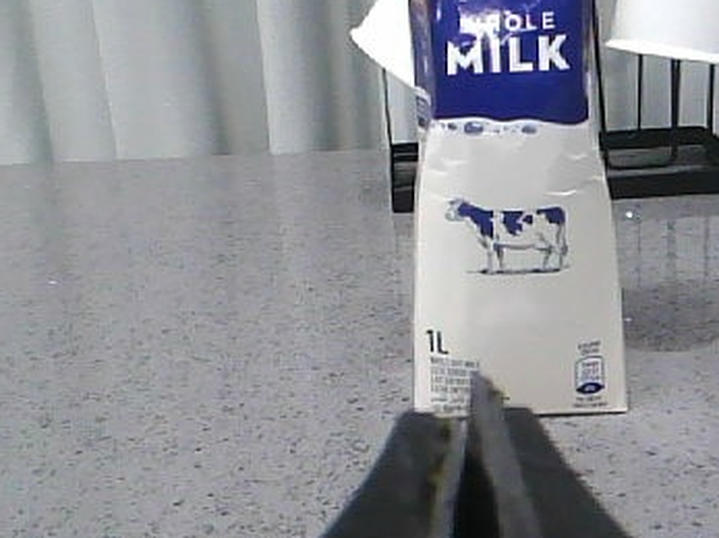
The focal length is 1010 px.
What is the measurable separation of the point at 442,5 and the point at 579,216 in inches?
3.08

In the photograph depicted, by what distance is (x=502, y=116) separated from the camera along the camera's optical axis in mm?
304

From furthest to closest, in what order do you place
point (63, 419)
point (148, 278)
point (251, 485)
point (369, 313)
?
point (148, 278) > point (369, 313) > point (63, 419) > point (251, 485)

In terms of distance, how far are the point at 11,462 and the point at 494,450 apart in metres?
0.290

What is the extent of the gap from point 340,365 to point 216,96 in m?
0.441

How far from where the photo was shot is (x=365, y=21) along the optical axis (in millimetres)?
578

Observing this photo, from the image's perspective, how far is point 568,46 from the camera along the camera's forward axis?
295mm

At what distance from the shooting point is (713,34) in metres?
0.535

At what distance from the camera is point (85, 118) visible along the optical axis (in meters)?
0.805

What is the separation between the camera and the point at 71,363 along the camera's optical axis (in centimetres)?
43.8

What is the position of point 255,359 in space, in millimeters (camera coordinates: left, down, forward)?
(42, 37, 426)

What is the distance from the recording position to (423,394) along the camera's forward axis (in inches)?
13.98

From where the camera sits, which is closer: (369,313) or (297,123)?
(369,313)

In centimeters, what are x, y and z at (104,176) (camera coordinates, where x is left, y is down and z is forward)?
(18.3, -6.7, 75.8)

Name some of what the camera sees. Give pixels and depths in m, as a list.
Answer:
- milk carton [502, 125]: 0.305 m

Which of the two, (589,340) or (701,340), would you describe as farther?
(701,340)

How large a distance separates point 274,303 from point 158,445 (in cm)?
13.2

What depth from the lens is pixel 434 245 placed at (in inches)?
12.92
